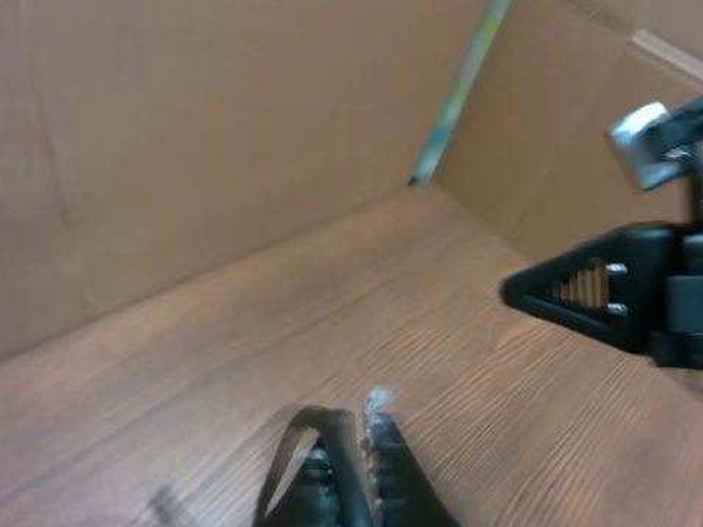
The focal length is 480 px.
the spot at pixel [648, 403] distance from lens - 32 inches
foreground pick, the spot at pixel [96, 381] vs the spot at pixel [696, 101] - the spot at pixel [696, 101]
more distant: the spot at pixel [187, 407] or the spot at pixel [694, 225] - the spot at pixel [187, 407]
closest to lens, the spot at pixel [367, 390] or the spot at pixel [697, 348] - the spot at pixel [697, 348]
direct distance the spot at pixel [187, 407]–the spot at pixel [648, 403] - 29 inches
